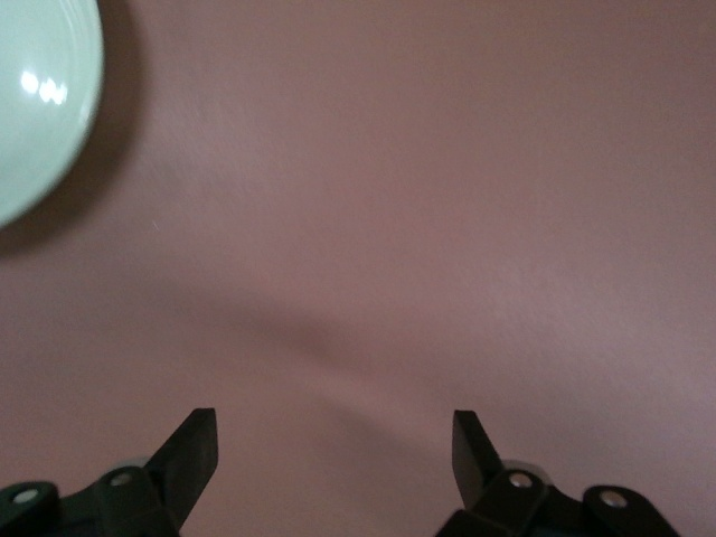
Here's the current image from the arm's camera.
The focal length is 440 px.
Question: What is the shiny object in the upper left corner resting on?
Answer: A plain pinkish surface

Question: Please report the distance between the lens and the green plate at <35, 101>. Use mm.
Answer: Maybe 226 millimeters.

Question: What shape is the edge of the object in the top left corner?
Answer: Curved, like part of a circle

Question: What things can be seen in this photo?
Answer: A pale green plate, a pinkish surface and two black gripper fingers

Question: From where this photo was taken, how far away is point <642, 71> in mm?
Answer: 240 millimeters.

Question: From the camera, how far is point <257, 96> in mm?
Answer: 234 millimeters.

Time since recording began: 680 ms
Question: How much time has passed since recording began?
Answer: 680 ms have passed since recording began.

